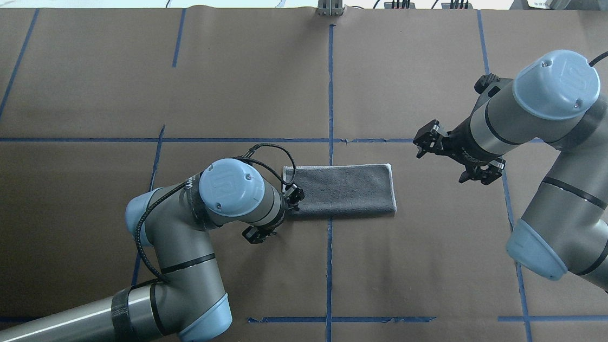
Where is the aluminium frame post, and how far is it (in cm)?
(330, 2), 99.2 cm
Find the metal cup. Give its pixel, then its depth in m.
(557, 0), 1.078 m
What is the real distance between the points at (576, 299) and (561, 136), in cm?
49.7
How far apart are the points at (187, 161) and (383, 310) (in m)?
0.545
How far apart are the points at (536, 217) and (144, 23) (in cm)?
105.8
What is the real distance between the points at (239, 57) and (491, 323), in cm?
85.7
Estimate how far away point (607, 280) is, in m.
0.449
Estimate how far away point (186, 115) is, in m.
0.921
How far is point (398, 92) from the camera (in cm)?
94.5
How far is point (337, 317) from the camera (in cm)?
75.9
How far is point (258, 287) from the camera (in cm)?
78.0
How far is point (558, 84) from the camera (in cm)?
39.4
